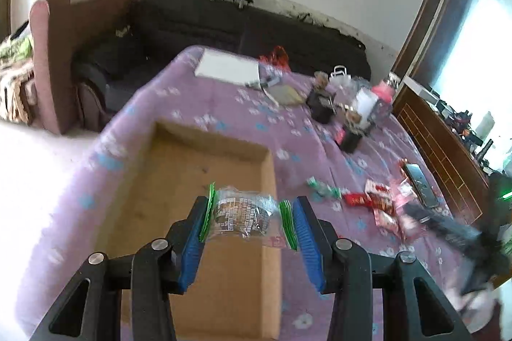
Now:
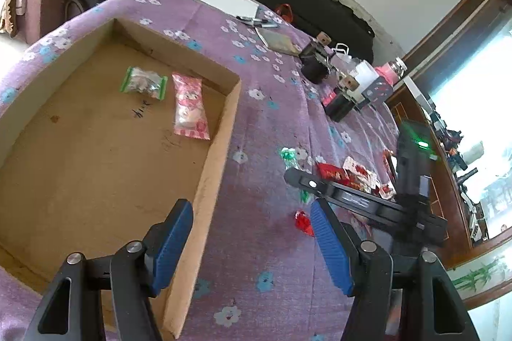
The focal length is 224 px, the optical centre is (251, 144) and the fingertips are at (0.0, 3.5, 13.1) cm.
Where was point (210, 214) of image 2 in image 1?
[278, 255]
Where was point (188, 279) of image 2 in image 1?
[273, 299]
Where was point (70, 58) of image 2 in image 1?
[132, 164]
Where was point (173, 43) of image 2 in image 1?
[206, 132]
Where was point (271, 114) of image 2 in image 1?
[298, 168]
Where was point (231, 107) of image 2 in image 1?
[268, 175]
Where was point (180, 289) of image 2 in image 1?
[270, 306]
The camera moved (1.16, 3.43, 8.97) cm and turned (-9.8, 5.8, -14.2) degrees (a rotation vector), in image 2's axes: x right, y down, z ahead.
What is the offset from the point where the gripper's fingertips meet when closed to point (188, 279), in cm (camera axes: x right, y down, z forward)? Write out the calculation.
Match in image 1: (273, 299)
Lens distortion: too large to triangulate
Depth by eye ≈ 13.8 cm
Right of the camera ≈ -4.7 cm
Down from the camera ≈ 9.9 cm
From the fingertips = (right, down, depth) − fingertips = (-4.7, 9.9, 13.8) − (0.0, 3.5, 13.1) = (-4.7, 6.4, 0.7) cm
Would the fingertips close on that exact spot? no
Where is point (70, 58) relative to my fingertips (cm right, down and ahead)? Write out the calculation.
Match in image 1: (132, 164)
Lens distortion: too large to triangulate
Depth by eye ≈ 17.5 cm
Right of the camera ≈ -20.4 cm
Down from the camera ≈ -9.6 cm
From the fingertips = (right, down, depth) − fingertips = (-20.4, -9.6, 17.5) − (0.0, 3.5, 13.1) = (-20.4, -13.1, 4.4) cm
Would the fingertips close on that exact spot? no
